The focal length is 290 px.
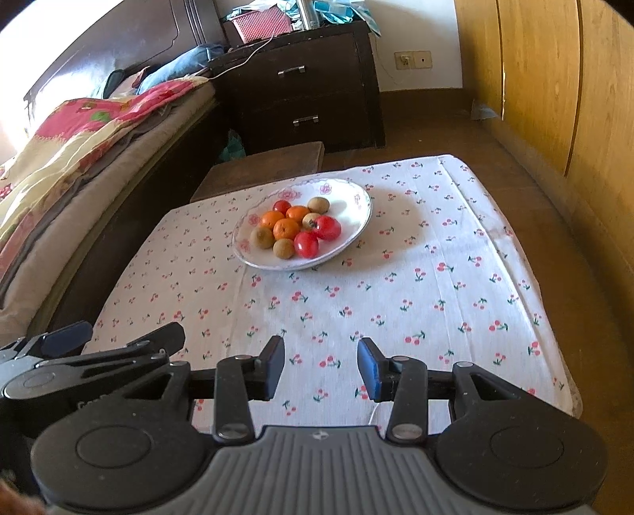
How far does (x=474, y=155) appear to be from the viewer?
0.899 meters

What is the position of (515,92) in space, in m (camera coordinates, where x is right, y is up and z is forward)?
(0.631, 0.591, 0.663)

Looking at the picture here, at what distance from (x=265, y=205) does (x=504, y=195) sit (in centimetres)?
71.5

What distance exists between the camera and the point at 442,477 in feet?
0.137

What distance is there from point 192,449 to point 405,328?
9.48 inches

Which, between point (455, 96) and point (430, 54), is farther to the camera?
point (455, 96)

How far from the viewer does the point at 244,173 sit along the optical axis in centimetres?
57.4

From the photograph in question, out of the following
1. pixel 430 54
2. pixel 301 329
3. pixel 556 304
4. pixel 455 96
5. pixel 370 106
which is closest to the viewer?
pixel 301 329

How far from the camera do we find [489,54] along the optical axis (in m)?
0.718

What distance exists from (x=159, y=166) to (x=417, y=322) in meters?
0.652

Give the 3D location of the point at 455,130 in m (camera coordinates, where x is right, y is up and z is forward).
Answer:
(0.567, 0.607, 1.043)

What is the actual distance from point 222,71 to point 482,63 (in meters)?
0.974

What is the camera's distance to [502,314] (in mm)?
240

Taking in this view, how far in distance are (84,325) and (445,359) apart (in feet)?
1.029

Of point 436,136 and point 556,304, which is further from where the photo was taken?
point 436,136

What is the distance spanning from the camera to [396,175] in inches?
17.20

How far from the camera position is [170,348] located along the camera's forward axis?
0.158 meters

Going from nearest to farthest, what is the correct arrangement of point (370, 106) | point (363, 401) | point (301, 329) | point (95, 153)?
point (363, 401) < point (301, 329) < point (95, 153) < point (370, 106)

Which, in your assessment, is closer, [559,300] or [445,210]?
[445,210]

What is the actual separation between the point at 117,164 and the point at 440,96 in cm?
134.0

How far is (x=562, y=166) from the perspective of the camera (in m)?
0.548

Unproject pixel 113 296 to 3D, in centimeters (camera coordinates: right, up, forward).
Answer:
(-33.7, -3.6, 39.3)

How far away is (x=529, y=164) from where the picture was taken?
737 mm
